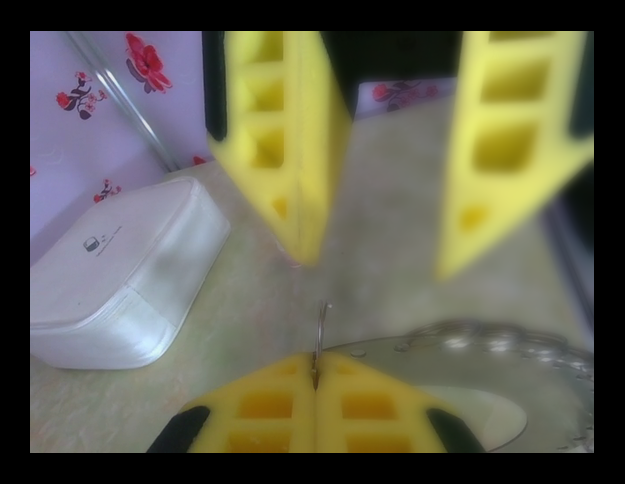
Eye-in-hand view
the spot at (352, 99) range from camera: 0.127 meters.
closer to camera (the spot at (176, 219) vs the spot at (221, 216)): The spot at (176, 219).
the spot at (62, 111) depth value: 0.651 meters.
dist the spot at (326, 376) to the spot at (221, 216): 0.462 meters.
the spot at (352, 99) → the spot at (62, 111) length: 0.743 meters.
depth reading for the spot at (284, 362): 0.083 meters.
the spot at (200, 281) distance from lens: 0.450 meters.
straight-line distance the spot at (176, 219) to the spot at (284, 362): 0.388 meters.
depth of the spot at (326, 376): 0.076 meters.
